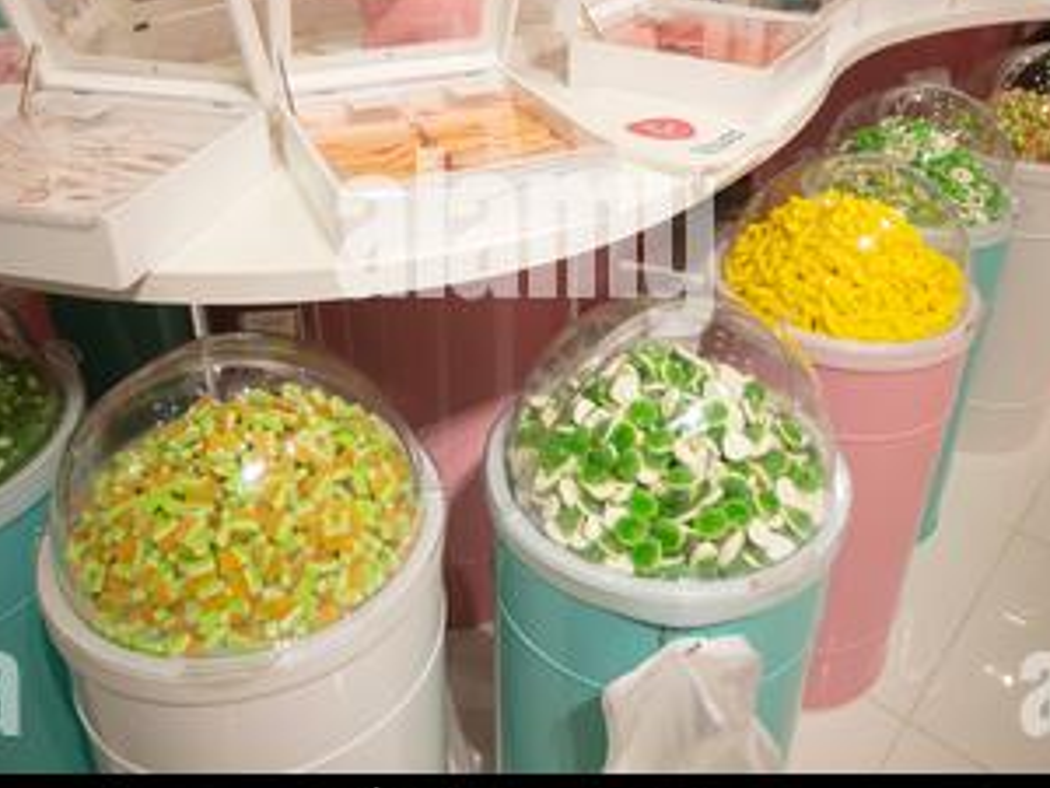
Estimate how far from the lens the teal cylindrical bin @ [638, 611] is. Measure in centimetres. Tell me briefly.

Approximately 115.2cm.

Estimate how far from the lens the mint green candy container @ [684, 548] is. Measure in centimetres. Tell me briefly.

Approximately 118.5cm.

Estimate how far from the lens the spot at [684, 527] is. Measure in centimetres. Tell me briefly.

Approximately 119.1cm.

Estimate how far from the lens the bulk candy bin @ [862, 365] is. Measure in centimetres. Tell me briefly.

Approximately 148.4cm.

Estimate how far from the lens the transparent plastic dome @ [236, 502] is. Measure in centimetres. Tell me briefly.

Approximately 115.2cm.

